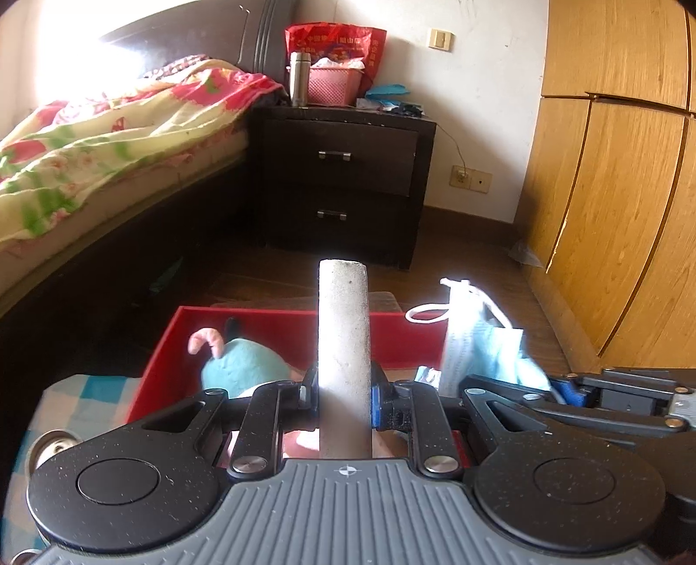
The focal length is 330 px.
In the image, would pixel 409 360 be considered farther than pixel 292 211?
No

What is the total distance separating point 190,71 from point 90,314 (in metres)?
0.888

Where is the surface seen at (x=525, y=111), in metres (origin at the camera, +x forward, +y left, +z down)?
(0.954, -0.669, -0.689)

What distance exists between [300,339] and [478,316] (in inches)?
7.29

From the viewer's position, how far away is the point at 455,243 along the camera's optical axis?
47.40 inches

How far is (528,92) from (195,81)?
1172 mm

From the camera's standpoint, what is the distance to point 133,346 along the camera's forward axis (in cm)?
60.8

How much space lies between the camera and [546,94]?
33.35 inches

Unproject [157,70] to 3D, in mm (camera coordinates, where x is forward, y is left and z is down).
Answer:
(855, 726, -846)

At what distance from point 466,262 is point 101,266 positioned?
106.3 cm

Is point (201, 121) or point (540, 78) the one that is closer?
point (201, 121)

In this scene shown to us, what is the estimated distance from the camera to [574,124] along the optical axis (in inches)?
26.93

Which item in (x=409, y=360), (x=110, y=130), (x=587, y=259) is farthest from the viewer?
(x=587, y=259)

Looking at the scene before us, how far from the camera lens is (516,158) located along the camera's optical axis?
1.063 meters

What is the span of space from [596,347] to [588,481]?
2.432 feet

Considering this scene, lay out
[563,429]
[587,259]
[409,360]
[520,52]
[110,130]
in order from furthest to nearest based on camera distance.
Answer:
[520,52] → [587,259] → [110,130] → [409,360] → [563,429]

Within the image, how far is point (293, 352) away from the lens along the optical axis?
303 millimetres

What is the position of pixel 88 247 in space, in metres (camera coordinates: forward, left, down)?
(0.382, 0.404, -0.071)

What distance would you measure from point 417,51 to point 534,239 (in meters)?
0.800

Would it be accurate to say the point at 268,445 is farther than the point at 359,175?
No

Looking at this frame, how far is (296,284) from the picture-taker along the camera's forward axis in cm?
89.4

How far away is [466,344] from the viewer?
0.148 m

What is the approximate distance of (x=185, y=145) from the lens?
1.818 ft
